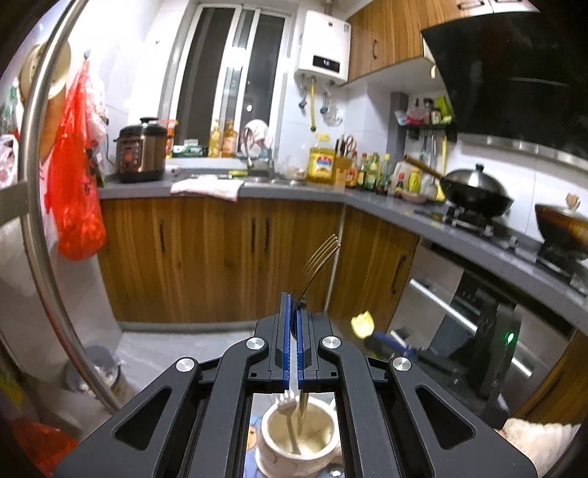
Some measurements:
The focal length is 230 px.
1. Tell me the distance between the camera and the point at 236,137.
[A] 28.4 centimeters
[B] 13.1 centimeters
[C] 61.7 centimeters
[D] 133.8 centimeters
D
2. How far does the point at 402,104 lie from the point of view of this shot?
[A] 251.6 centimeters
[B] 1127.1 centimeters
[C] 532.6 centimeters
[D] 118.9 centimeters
D
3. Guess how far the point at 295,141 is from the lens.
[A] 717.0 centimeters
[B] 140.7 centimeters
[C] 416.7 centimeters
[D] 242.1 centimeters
B
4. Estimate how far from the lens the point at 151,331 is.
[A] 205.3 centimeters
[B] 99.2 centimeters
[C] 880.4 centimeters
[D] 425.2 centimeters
B
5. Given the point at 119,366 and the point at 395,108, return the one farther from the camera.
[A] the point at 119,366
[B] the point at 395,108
B
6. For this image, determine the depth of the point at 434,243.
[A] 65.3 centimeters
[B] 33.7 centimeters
A
